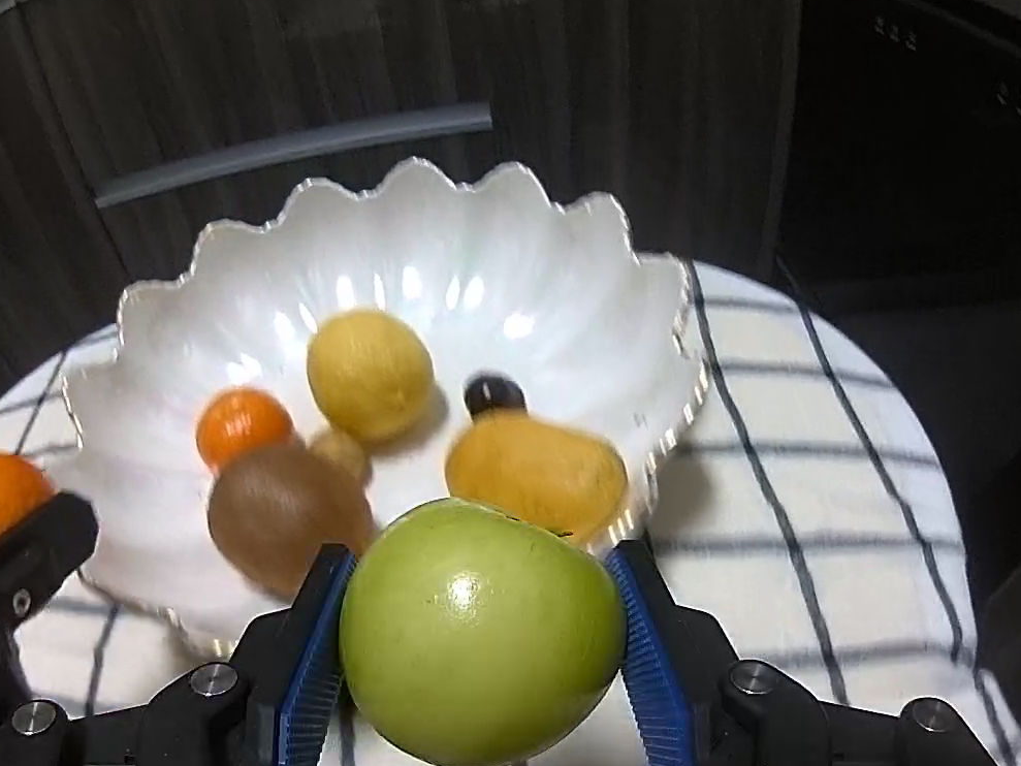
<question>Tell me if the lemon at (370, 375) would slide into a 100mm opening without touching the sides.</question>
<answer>yes</answer>
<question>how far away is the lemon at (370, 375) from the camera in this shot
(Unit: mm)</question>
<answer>261mm</answer>
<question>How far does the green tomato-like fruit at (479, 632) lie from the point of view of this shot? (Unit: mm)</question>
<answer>86mm</answer>
